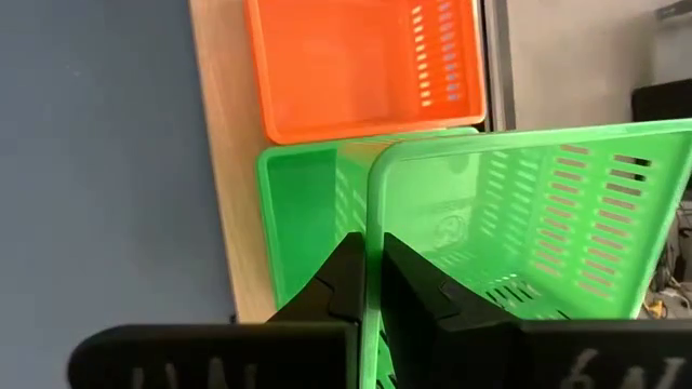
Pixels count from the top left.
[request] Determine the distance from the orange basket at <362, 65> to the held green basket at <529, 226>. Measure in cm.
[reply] Best guess: 16.4 centimetres.
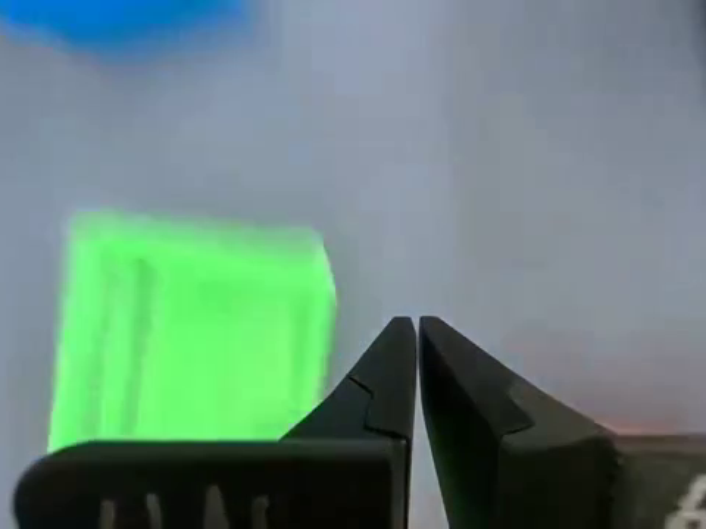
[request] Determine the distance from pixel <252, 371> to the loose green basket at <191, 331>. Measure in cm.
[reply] Best guess: 4.0 centimetres.
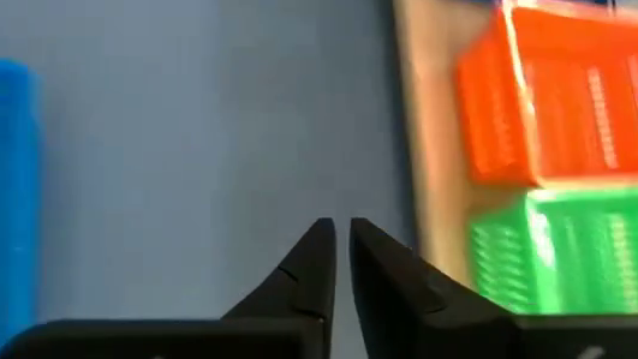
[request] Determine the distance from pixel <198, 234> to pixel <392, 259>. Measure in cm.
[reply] Best guess: 19.3 centimetres.
